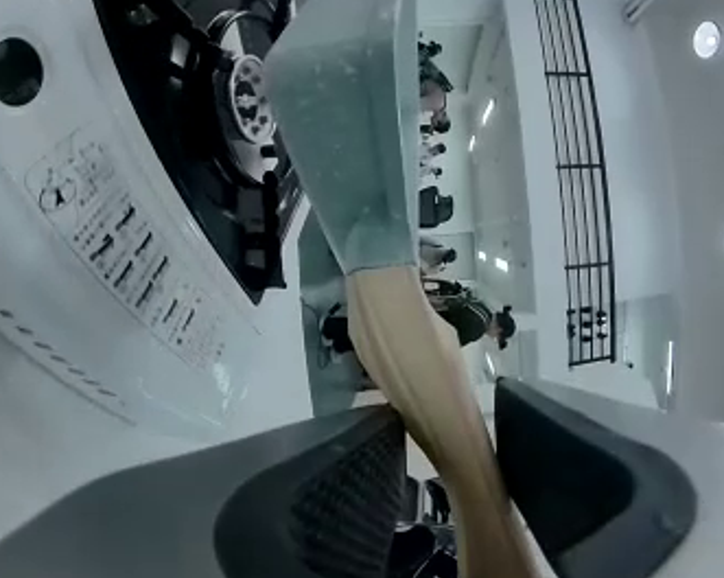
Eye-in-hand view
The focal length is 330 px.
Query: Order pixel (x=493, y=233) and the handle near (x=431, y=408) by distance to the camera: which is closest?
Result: the handle near (x=431, y=408)
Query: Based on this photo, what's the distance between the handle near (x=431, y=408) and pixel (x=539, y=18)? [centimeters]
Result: 550 centimetres
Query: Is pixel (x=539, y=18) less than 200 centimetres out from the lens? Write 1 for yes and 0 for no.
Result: 0
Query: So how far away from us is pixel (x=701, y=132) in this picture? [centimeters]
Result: 262 centimetres
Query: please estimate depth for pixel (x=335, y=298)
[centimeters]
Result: 330 centimetres
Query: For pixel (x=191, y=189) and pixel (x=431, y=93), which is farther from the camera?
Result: pixel (x=431, y=93)
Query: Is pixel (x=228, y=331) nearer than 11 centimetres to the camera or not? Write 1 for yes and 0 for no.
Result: 0
